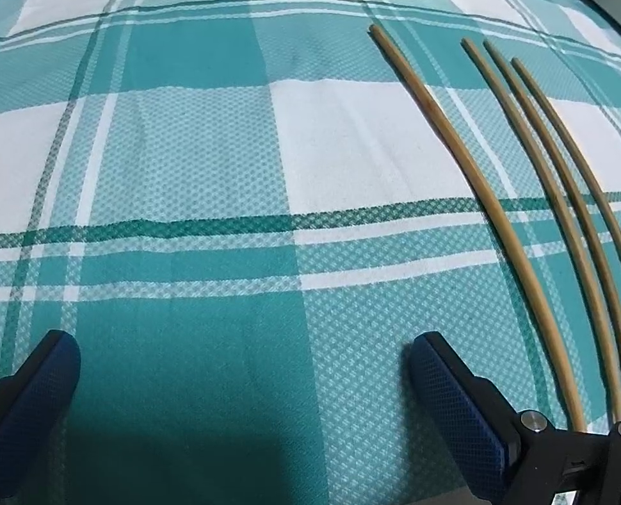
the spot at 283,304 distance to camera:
11.8 centimeters
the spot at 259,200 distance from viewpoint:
13.5 centimeters
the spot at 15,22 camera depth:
18.6 centimeters
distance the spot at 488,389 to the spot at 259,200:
9.4 centimeters
